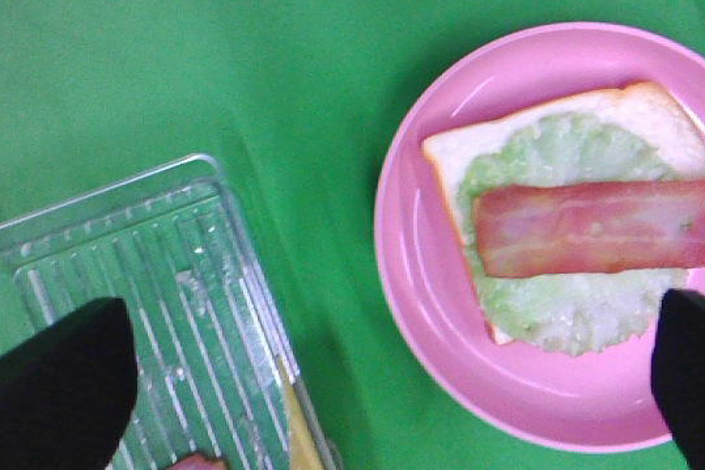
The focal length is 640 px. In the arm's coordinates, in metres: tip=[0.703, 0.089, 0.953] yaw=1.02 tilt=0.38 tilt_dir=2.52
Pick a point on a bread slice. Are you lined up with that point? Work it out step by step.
Bread slice: pixel (641, 109)
Going straight down, the gripper lands at: (372, 239)
Error right in the picture ≈ 0.133 m
Error up in the picture ≈ 0.066 m
Picture right, in the arm's axes = (cos(yaw), sin(yaw)) = (cos(1.02), sin(1.02)) = (0.523, 0.852)
Picture up, in the arm's axes = (-sin(yaw), cos(yaw)) = (-0.852, 0.523)
Move = error right · picture right + error up · picture up = 0.133 · (0.523, 0.852) + 0.066 · (-0.852, 0.523) = (0.013, 0.148) m
Target = tip + move = (0.703, 0.089) + (0.013, 0.148) = (0.716, 0.237) m
Length of the move = √(0.013² + 0.148²) = 0.149 m
Lined up (within 0.02 m)? 0.149 ≥ 0.02, so no
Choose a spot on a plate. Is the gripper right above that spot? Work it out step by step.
Plate: pixel (589, 403)
Going straight down, the gripper lands at: (372, 239)
Error right in the picture ≈ 0.112 m
Error up in the picture ≈ -0.083 m
Picture right, in the arm's axes = (cos(yaw), sin(yaw)) = (cos(1.02), sin(1.02)) = (0.523, 0.852)
Picture up, in the arm's axes = (-sin(yaw), cos(yaw)) = (-0.852, 0.523)
Move = error right · picture right + error up · picture up = 0.112 · (0.523, 0.852) + (-0.083) · (-0.852, 0.523) = (0.129, 0.052) m
Target = tip + move = (0.703, 0.089) + (0.129, 0.052) = (0.832, 0.141) m
Length of the move = √(0.129² + 0.052²) = 0.139 m
Lined up (within 0.02 m)? 0.139 ≥ 0.02, so no
